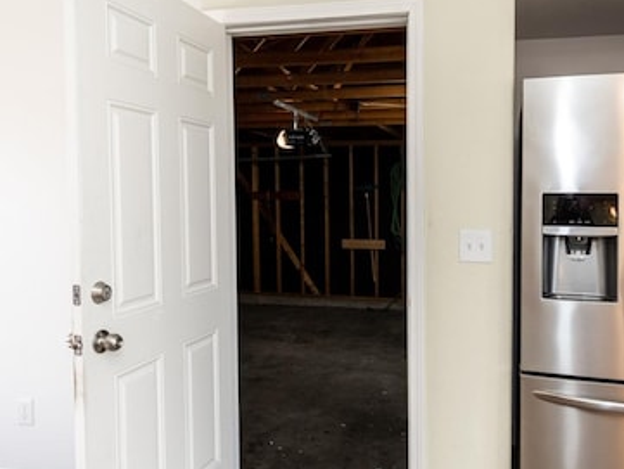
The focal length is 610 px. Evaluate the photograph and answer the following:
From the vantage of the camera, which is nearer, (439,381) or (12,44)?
(439,381)

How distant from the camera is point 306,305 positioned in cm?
934

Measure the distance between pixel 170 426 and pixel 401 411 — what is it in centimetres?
242

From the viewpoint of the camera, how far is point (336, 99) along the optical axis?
6032 millimetres

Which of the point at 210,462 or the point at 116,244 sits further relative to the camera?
the point at 210,462

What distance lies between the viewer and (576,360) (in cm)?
211

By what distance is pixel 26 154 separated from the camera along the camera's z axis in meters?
2.90

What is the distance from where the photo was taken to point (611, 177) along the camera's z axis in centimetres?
207

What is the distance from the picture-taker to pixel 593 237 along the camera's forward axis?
7.03 feet

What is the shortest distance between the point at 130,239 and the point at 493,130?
1.37m

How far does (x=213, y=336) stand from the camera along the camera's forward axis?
256cm

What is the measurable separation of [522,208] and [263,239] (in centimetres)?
775

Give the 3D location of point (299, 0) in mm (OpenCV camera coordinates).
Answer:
(-42, -937, 2535)

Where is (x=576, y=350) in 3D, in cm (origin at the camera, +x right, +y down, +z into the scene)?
(95, 42, 211)

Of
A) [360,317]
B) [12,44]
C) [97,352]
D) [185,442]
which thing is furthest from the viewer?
[360,317]

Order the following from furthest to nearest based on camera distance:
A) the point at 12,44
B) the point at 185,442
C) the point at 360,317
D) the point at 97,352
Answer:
the point at 360,317 → the point at 12,44 → the point at 185,442 → the point at 97,352

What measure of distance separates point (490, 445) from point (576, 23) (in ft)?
6.59

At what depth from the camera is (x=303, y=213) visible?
9.35 meters

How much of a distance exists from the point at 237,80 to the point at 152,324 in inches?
148

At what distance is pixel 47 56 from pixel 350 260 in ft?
22.0

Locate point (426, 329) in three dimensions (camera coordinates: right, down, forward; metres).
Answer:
(0.46, 0.38, 2.39)

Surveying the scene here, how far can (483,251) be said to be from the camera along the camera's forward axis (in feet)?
7.62

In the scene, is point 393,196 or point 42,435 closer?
point 42,435
